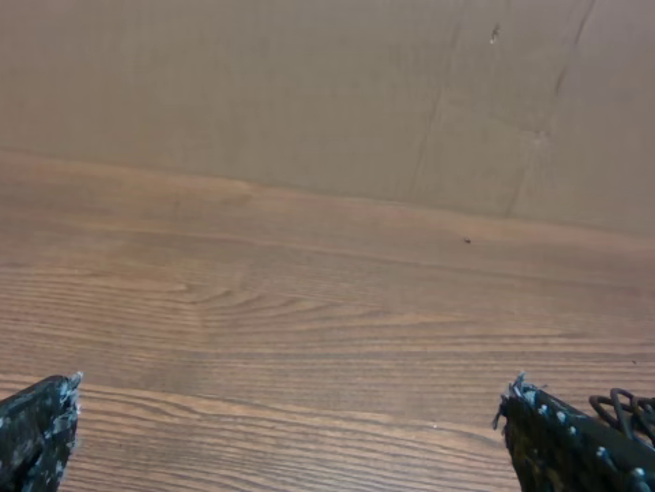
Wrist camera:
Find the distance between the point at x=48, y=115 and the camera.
0.565 meters

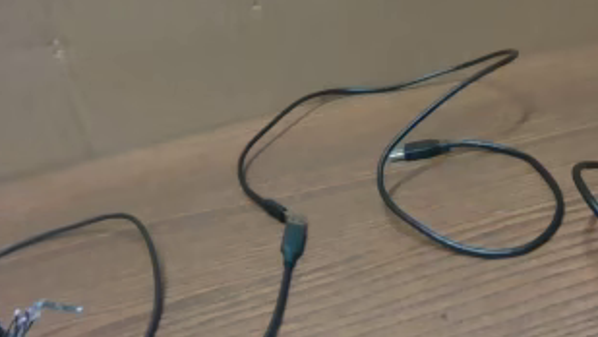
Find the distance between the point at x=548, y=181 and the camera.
0.433 meters

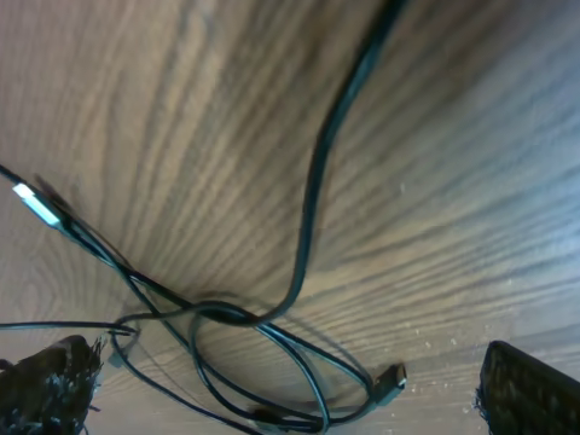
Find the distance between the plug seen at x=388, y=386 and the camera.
0.213 meters

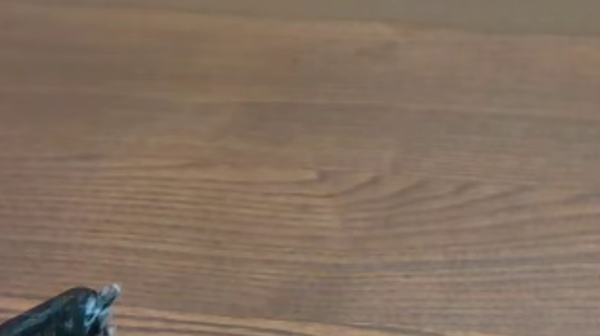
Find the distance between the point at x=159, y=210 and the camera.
0.397 meters

